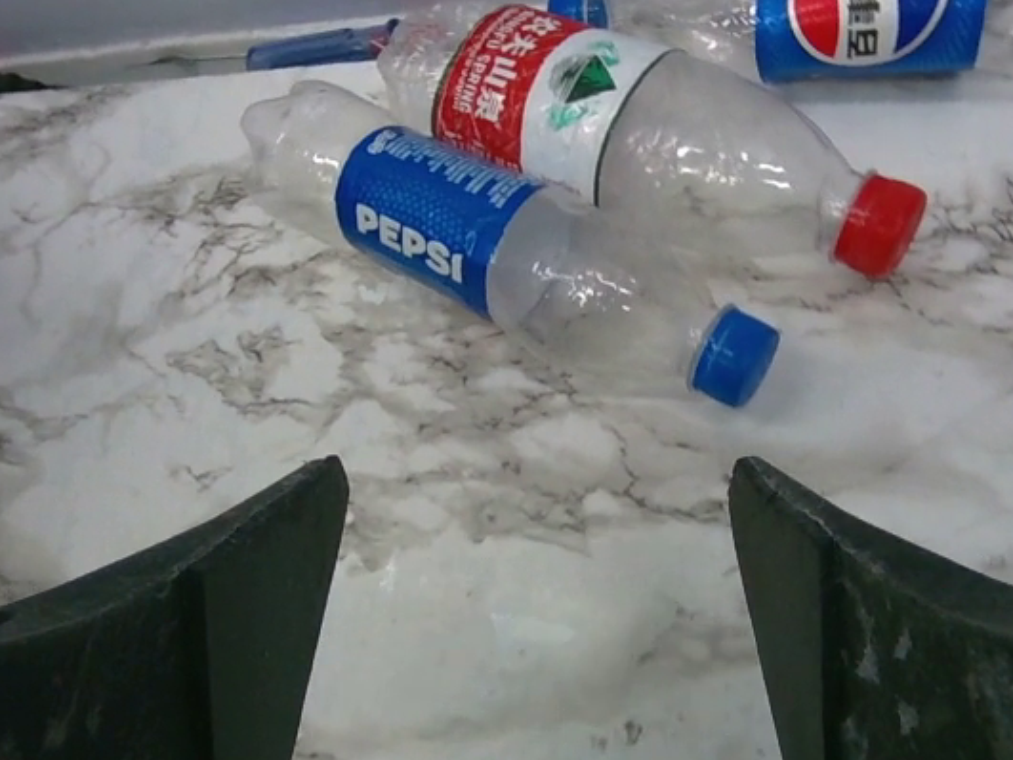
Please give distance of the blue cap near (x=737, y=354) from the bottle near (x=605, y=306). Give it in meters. About 0.050m
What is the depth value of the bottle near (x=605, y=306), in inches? About 10.3in
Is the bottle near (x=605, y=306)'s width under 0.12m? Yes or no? Yes
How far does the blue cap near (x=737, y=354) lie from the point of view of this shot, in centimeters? About 23.7cm
